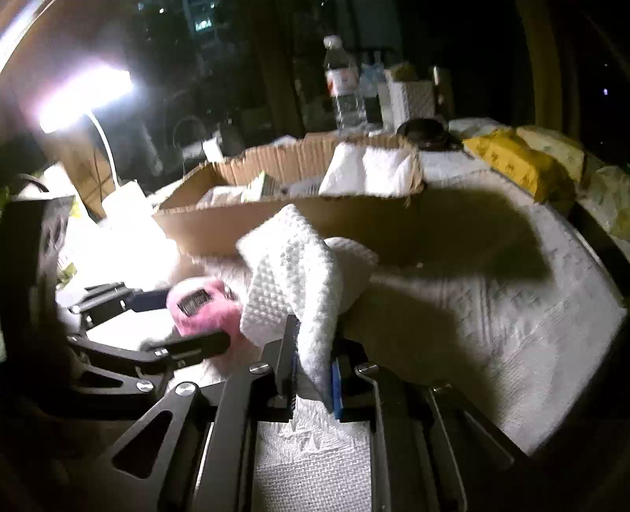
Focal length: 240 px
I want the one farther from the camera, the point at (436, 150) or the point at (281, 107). the point at (281, 107)
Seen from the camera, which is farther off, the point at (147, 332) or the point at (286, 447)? the point at (147, 332)
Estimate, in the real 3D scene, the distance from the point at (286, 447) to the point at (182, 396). 7.7 cm
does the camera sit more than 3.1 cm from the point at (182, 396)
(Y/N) Y
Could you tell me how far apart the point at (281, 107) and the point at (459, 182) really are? 43.8 cm
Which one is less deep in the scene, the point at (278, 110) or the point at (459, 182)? the point at (459, 182)
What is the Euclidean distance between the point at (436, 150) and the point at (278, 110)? 37.2 cm
